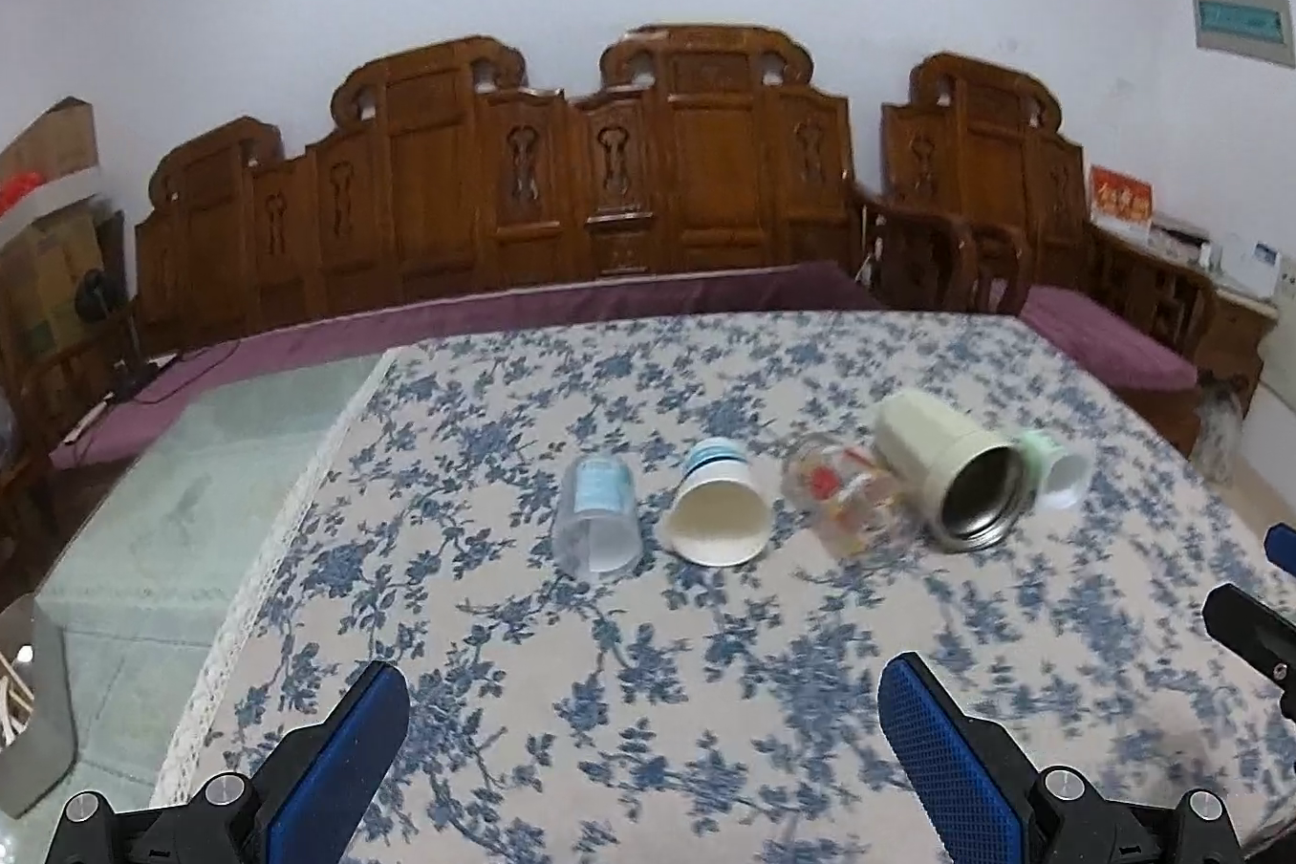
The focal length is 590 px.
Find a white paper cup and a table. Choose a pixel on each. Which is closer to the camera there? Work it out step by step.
White paper cup: at (716, 504), depth ~ 38.9 cm
Table: at (743, 709), depth ~ 31.5 cm
Compare the depths: 31.5 < 38.9
Closer to the camera: table
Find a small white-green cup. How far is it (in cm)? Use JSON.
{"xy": [1055, 470], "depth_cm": 41.3}
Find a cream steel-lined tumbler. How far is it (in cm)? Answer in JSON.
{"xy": [953, 470], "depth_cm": 36.2}
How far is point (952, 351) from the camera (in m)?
0.69
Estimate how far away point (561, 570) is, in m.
0.41
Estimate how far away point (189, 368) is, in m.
1.19
